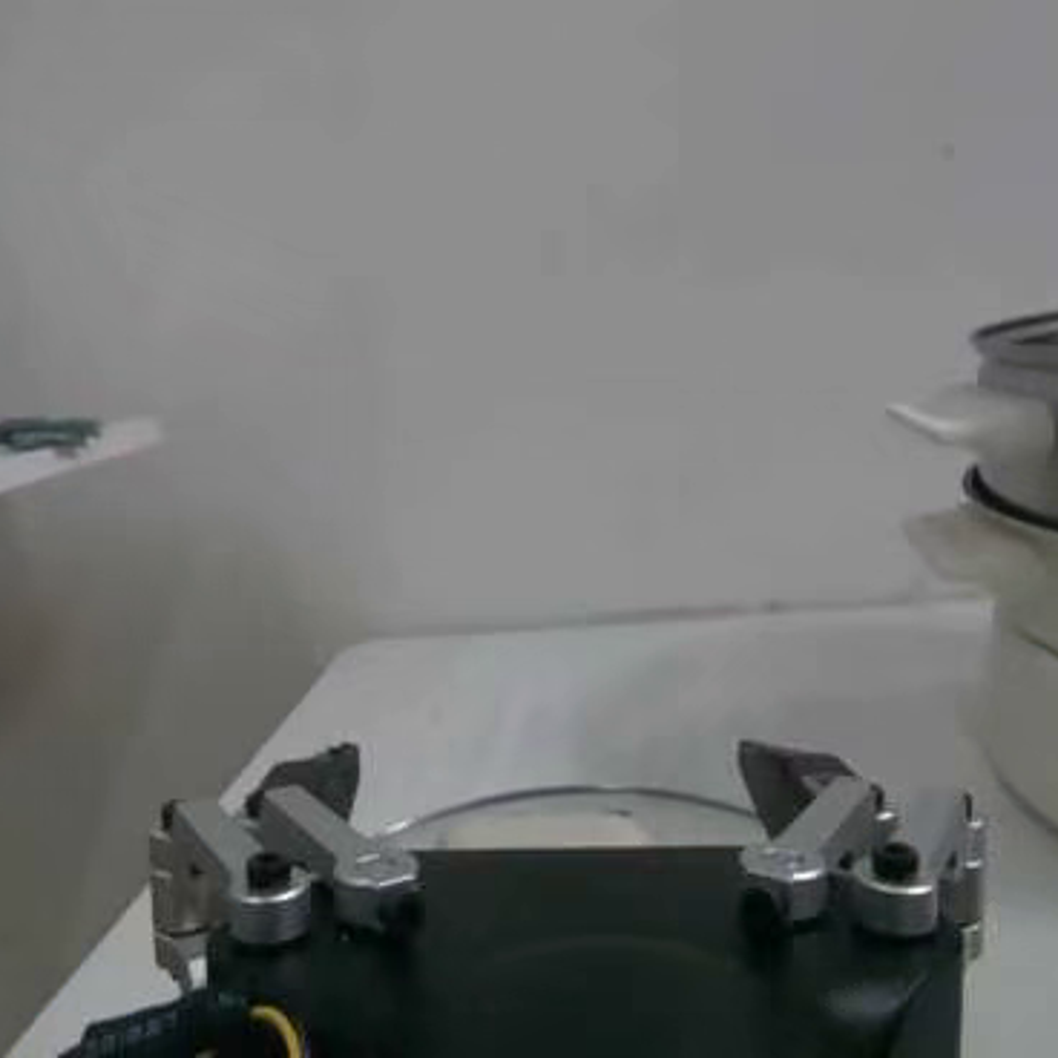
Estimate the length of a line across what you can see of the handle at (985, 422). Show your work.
True size ≈ 6.6 cm
Opposite edges: (903, 402), (1054, 440)
Apparent size = sqrt((1054 - 903)^2 + (440 - 402)^2) = 156 px
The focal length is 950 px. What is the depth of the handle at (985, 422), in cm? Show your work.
Distance from the camera = focal length * true size / apparent size = 950 * 6.6 / 156 = 40.2 cm
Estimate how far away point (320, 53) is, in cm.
69.9
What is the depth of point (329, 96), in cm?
70.6
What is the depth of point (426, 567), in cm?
78.4
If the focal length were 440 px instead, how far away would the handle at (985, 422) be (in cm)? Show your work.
Distance from the camera = focal length * true size / apparent size = 440 * 6.6 / 156 = 18.6 cm
